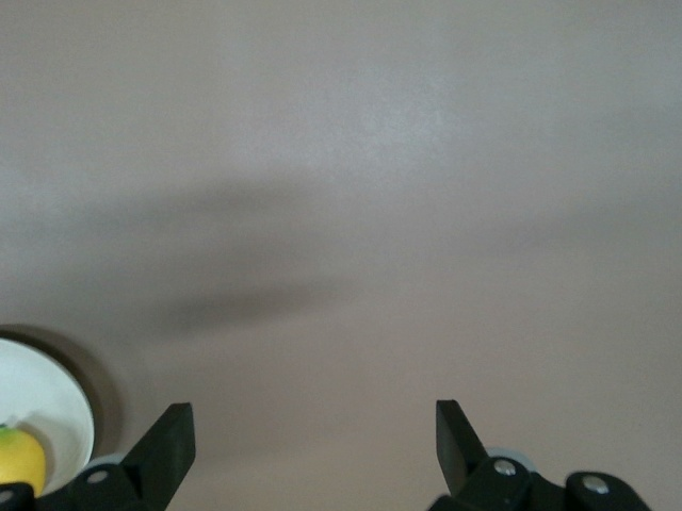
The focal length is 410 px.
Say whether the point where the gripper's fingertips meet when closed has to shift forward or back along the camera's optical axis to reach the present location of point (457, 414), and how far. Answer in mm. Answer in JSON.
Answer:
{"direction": "back", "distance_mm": 29}

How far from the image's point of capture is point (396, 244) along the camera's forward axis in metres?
0.420

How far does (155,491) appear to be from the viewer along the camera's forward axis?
118 mm

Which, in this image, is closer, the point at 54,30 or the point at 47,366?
the point at 54,30

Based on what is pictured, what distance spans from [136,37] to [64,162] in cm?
13.2

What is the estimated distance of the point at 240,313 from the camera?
422 mm

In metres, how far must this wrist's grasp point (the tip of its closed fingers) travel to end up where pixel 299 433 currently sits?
0.327

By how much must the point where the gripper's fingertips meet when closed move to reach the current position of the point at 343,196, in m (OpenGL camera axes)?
(0.011, 0.119, -0.241)

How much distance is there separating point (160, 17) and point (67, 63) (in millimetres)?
92

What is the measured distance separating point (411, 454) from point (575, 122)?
0.400 m

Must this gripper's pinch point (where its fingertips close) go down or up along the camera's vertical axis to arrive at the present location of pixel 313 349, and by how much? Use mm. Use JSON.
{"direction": "down", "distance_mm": 38}

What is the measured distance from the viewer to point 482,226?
424 millimetres

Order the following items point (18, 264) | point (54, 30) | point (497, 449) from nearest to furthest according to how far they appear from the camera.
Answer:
point (54, 30) → point (18, 264) → point (497, 449)

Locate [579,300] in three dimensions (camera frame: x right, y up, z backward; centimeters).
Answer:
(26.0, -4.8, -45.1)

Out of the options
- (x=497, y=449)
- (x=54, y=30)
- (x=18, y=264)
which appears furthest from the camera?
(x=497, y=449)

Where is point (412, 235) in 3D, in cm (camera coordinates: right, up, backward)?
(7.0, 2.2, -42.0)

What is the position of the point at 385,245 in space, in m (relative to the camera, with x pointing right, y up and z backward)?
(0.042, 0.012, -0.419)

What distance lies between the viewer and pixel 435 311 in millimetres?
440

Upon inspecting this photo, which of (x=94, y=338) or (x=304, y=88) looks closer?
(x=304, y=88)

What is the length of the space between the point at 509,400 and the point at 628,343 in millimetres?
150

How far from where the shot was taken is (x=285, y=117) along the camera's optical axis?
0.385m

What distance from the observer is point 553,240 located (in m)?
0.434

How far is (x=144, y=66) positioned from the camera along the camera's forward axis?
1.205 ft

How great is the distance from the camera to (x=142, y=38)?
36.2 centimetres

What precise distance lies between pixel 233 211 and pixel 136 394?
0.223m

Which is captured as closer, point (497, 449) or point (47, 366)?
point (47, 366)

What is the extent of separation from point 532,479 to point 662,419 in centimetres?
53.9
